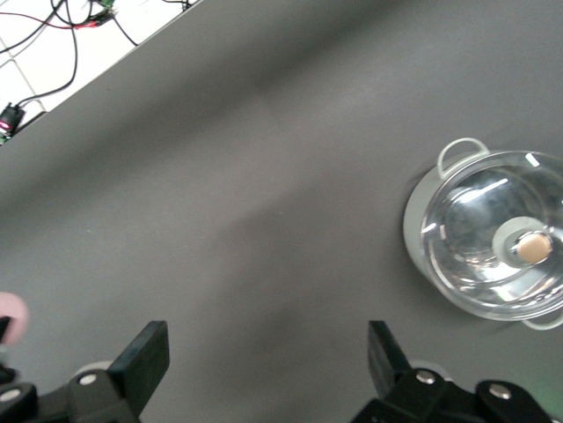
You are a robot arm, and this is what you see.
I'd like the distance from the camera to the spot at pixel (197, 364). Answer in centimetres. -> About 71.1 cm.
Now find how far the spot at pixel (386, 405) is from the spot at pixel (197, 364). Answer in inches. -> About 27.9 in.
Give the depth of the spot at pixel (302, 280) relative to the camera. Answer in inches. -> About 25.8 in.
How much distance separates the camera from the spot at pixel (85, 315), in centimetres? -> About 73.4 cm.
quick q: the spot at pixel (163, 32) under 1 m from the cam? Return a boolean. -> True
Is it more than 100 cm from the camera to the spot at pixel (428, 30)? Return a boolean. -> False
